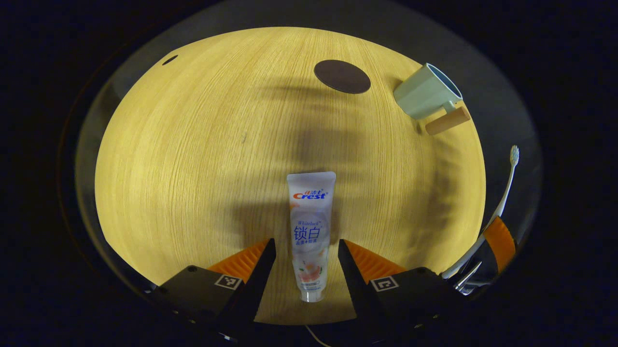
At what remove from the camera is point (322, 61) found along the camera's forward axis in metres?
0.197

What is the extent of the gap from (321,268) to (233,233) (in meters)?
0.110

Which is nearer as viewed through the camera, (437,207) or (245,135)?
(245,135)

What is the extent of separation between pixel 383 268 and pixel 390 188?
0.437 ft

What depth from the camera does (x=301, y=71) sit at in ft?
0.615

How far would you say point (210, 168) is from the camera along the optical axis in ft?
0.500

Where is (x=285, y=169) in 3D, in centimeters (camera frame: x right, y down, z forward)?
(-2.6, -1.0, 16.9)

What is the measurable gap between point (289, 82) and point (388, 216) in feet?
0.834

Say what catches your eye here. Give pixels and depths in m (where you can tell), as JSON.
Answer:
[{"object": "desktop", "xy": [193, 159], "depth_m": 0.148}, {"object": "white toothpaste tube", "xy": [309, 231]}]

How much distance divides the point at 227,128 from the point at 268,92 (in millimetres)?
77

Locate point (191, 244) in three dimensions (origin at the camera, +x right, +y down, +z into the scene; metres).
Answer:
(-0.148, 0.097, 0.137)

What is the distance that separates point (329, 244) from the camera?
0.157m

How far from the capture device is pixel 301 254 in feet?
0.476

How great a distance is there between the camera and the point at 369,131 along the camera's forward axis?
19.5cm

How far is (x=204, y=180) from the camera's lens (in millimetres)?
150

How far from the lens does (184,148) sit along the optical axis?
5.76 inches
